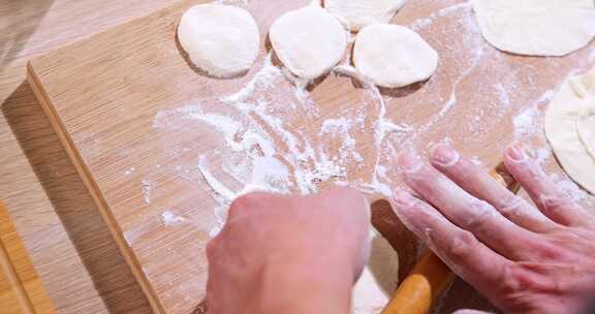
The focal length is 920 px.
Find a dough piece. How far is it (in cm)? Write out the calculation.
Pixel: (393, 56)
Endpoints: (353, 48), (437, 65)
Span in the image = √((437 - 353)² + (65 - 48)²) = 86 px
Real span ≈ 6.3 cm
Depth = focal length · real span / span in the image = 920 · 6.3 / 86 = 67.4 cm
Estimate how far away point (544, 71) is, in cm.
70.2
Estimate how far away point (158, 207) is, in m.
0.61
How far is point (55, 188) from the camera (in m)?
0.63
